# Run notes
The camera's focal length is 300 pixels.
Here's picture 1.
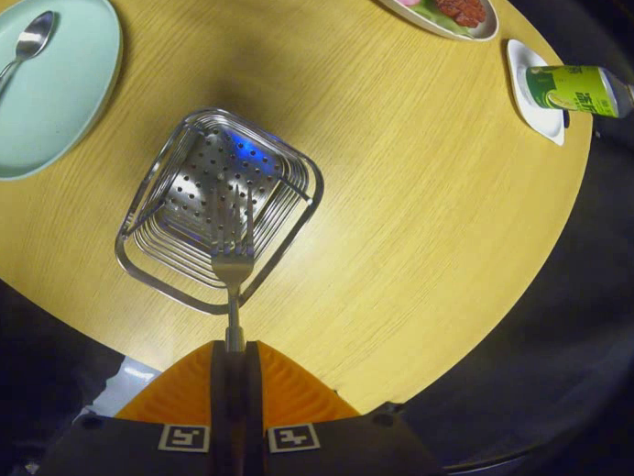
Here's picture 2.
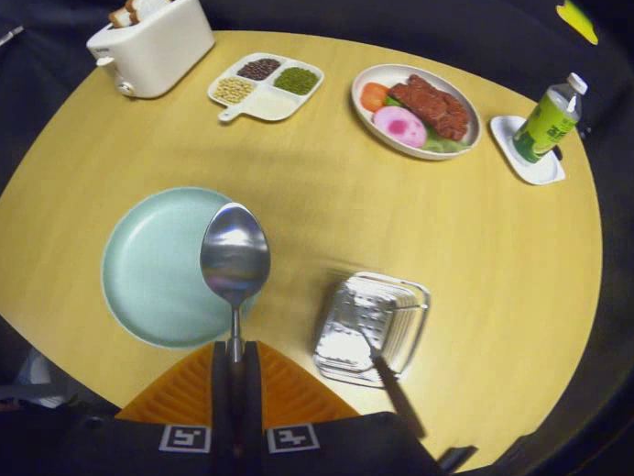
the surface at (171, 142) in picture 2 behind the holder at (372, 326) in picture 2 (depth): 8.7 cm
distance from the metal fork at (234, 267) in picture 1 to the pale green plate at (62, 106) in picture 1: 20.7 cm
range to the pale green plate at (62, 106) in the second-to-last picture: 15.3 cm
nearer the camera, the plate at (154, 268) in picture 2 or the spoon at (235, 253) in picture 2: The spoon
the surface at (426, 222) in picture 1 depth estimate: 27.5 cm
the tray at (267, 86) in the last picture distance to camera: 40.2 cm
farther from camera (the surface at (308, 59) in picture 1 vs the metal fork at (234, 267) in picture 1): The surface at (308, 59) in picture 1
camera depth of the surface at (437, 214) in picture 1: 27.5 cm
